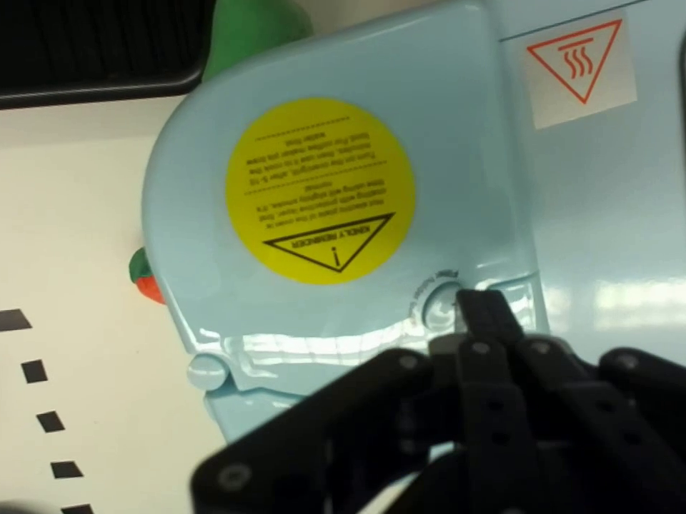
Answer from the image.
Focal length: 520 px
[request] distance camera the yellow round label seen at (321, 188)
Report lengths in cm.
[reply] I'd say 18.0 cm.
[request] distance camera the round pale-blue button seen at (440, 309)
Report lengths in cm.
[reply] I'd say 19.2 cm.
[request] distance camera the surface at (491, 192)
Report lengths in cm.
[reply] I'd say 17.9 cm.
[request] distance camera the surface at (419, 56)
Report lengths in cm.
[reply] I'd say 16.6 cm.
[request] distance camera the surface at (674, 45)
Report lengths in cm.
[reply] I'd say 16.5 cm.
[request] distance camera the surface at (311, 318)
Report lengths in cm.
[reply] I'd say 19.6 cm.
